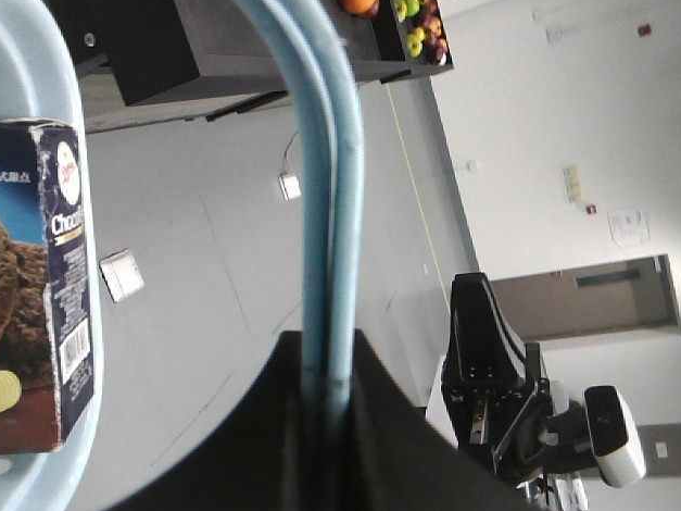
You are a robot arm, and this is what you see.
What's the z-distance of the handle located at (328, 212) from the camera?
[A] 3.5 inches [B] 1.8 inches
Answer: A
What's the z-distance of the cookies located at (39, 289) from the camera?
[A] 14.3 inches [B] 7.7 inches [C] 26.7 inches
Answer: B
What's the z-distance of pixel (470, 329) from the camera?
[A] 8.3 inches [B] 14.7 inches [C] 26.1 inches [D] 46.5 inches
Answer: B
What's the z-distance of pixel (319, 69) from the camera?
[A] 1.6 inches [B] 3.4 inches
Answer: B
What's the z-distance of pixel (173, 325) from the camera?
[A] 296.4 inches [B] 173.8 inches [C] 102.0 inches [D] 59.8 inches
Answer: D
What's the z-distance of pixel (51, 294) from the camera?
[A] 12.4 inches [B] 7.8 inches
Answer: B
